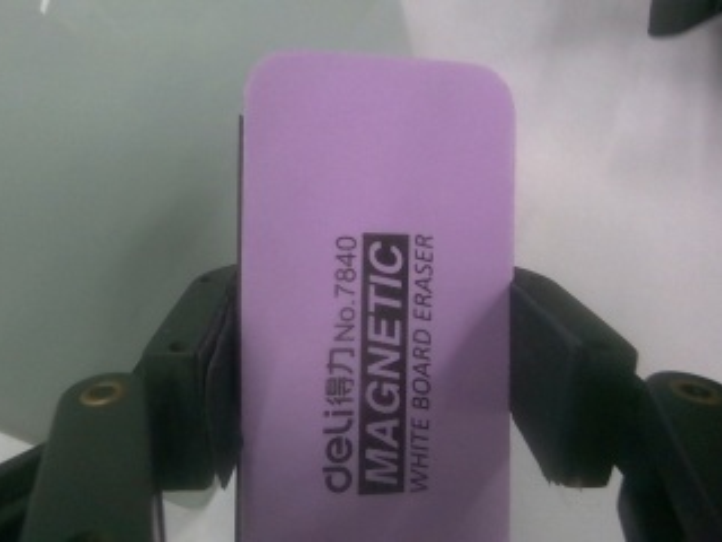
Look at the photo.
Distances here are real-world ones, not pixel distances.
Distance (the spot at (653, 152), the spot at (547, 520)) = 0.19 m
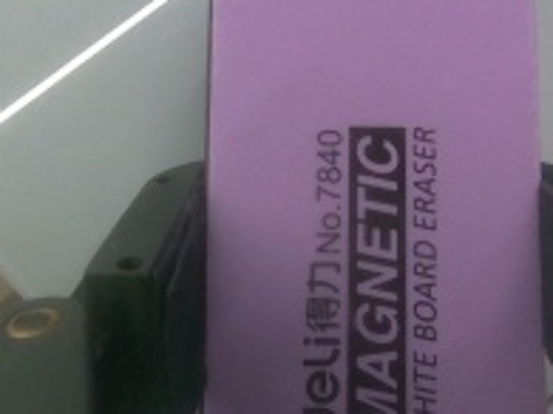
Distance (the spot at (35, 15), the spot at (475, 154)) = 0.08 m
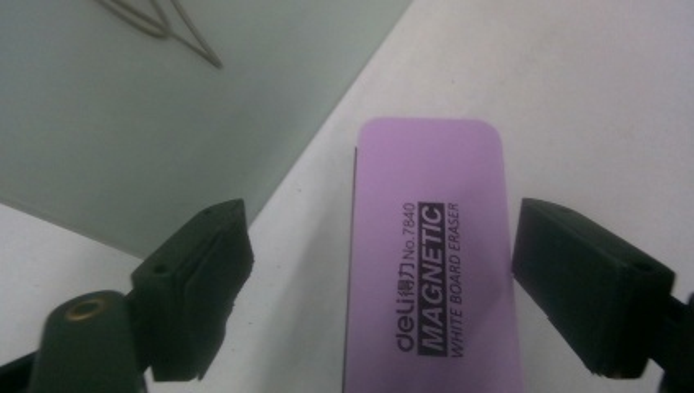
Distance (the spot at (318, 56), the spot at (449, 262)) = 0.09 m
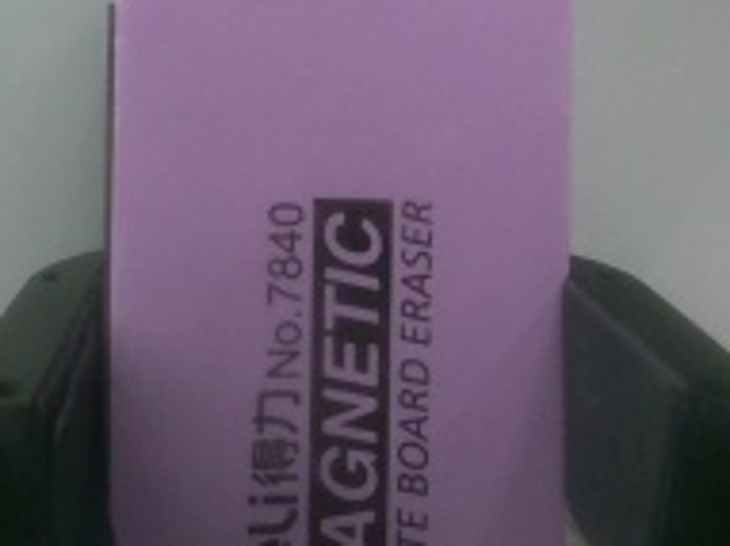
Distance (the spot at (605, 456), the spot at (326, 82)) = 0.05 m
